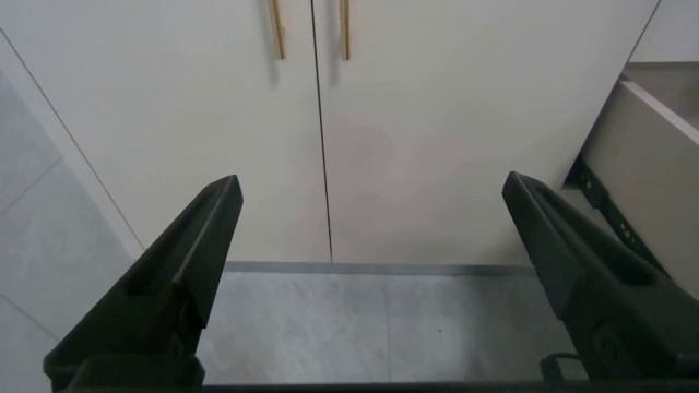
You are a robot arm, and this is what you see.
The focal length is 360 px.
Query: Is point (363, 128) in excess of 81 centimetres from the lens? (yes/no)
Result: No
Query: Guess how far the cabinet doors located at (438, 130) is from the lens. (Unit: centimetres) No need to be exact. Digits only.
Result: 54
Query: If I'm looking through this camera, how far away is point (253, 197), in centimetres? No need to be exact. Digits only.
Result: 64
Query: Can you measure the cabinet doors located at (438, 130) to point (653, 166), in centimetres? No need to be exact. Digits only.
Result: 27
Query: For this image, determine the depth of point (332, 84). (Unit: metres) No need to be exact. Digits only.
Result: 0.49
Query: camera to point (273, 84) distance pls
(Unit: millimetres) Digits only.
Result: 488
